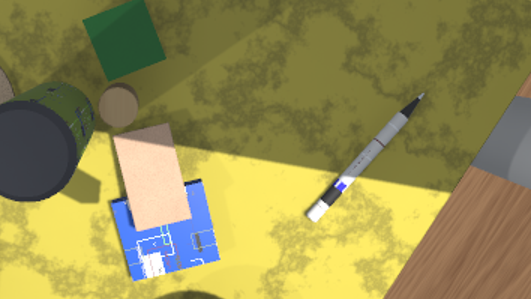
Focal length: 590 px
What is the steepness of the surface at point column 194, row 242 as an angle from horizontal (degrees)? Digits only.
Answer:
0
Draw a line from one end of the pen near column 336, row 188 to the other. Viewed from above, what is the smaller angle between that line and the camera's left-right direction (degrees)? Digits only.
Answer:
48
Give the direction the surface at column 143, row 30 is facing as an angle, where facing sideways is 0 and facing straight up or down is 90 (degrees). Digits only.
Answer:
90
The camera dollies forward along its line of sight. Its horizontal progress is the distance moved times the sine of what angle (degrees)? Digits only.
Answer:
16
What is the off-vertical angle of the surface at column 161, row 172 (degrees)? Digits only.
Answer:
76
